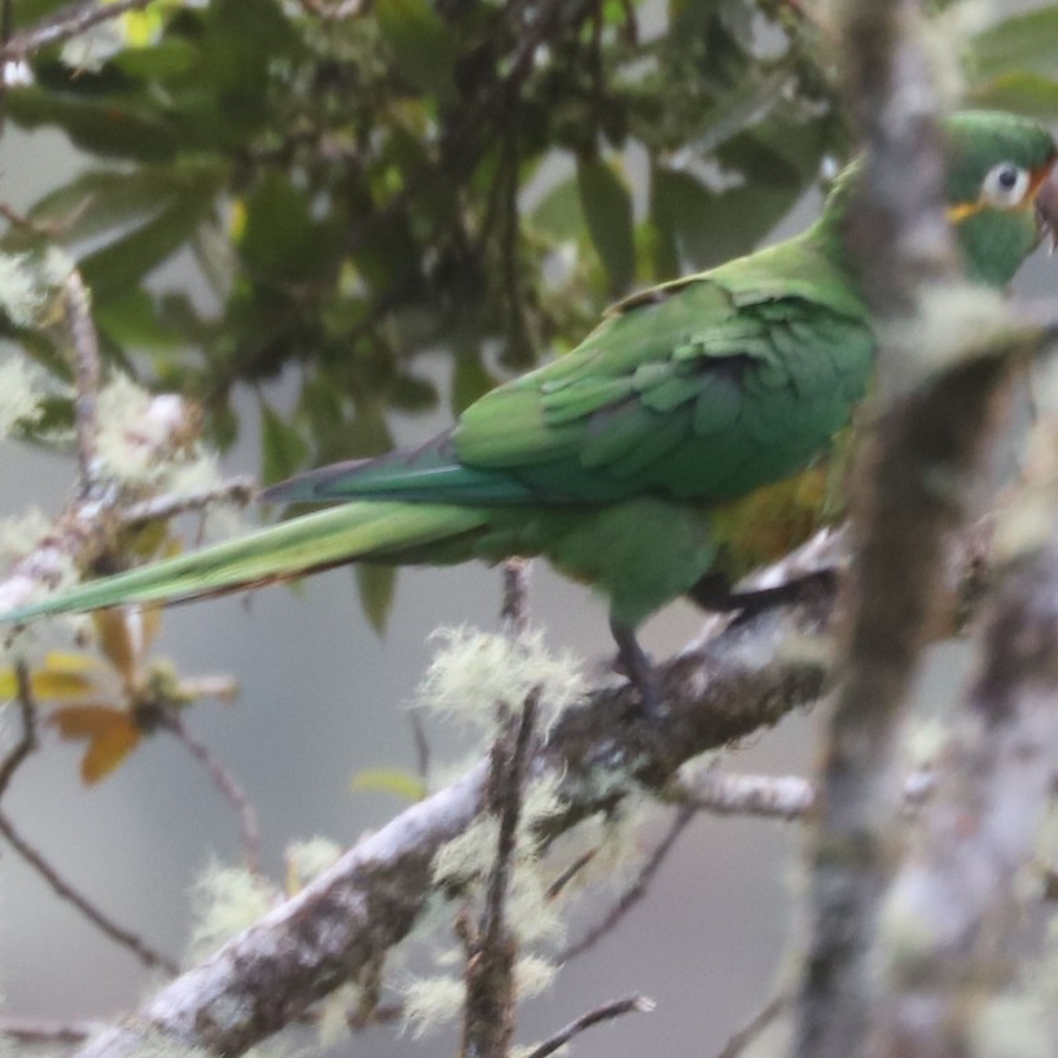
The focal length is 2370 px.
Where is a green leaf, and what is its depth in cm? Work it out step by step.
Position in the image: (114, 198)
Edge pixels: (2, 238), (223, 165)
Size in pixels = √((223 − 2)² + (238 − 165)²) = 233 px
Real size ≈ 7.8 cm
Depth = focal length × real size ÷ size in pixels = 2370 × 7.8 ÷ 233 = 79.3 cm
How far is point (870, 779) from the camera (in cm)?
40.7
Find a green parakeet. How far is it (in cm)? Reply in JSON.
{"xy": [645, 425], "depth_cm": 67.9}
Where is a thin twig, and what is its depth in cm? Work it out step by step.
Position in the image: (83, 374)
Edge pixels: (76, 271), (89, 493)
Size in pixels = √((89 − 76)² + (493 − 271)²) = 222 px
Real size ≈ 6.3 cm
Depth = focal length × real size ÷ size in pixels = 2370 × 6.3 ÷ 222 = 67.3 cm
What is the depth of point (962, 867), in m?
0.390
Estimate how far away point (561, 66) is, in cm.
79.5
